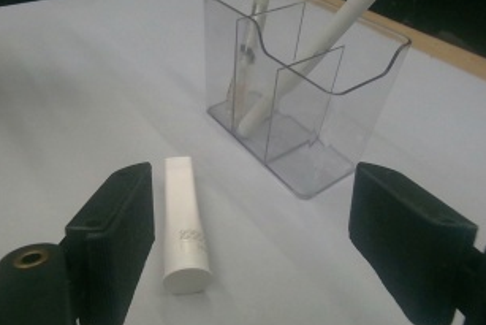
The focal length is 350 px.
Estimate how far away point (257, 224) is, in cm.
22.3
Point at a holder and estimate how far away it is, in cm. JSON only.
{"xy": [299, 116], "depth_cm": 20.2}
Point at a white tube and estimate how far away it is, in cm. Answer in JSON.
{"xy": [187, 275], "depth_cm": 17.5}
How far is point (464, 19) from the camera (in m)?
1.716
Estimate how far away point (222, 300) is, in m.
0.187
